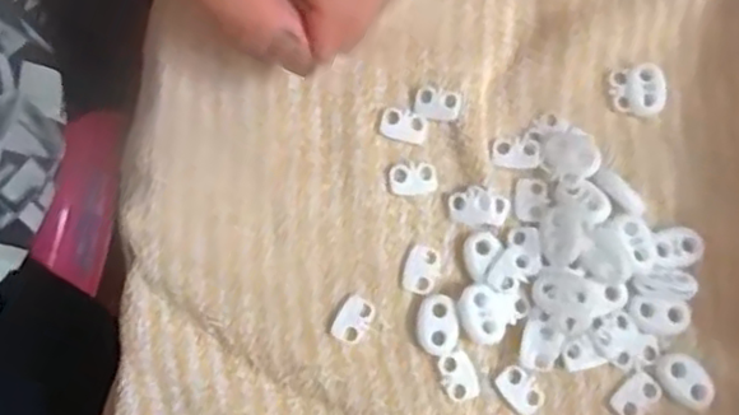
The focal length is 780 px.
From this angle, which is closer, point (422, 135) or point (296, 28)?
point (296, 28)

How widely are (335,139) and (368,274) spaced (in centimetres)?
5.6

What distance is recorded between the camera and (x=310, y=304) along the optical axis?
29.8 centimetres

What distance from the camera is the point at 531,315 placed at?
0.290 m

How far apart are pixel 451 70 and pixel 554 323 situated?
0.107 m

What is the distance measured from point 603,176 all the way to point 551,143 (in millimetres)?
23

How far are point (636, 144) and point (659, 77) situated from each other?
2.8 cm

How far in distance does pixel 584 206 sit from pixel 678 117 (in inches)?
2.30

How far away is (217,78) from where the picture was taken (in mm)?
318

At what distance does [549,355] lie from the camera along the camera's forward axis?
0.938 feet

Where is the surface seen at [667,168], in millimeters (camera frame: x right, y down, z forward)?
(117, -15, 309)

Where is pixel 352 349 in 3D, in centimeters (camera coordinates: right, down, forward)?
(-0.6, 5.3, 29.2)

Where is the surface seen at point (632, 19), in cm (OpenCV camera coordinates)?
(10.7, -7.7, 32.0)

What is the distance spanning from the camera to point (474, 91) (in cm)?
31.0

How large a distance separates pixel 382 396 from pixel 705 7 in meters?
0.204

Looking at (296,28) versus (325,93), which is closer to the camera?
(296,28)

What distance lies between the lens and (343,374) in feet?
0.931

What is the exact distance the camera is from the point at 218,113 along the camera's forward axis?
0.316m

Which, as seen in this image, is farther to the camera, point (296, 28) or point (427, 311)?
point (427, 311)

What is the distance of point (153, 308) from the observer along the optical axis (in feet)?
0.984

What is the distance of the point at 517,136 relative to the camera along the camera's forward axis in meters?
0.309
